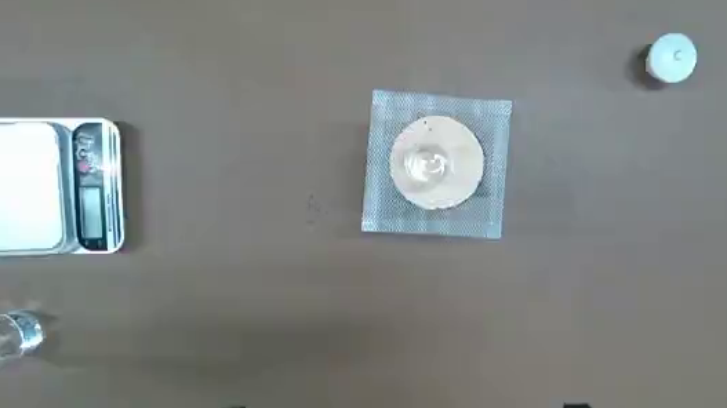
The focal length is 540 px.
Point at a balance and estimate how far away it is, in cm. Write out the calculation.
Pixel: (60, 172)
Edge pixels: (60, 119), (60, 252)
Span in the image = 252 - 119 = 133 px
True span ≈ 14.5 cm
Distance = focal length * true span / span in the image = 540 * 14.5 / 133 = 58.9 cm
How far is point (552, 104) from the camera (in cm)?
60.1
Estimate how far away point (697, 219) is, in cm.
61.2
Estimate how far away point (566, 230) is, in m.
0.611
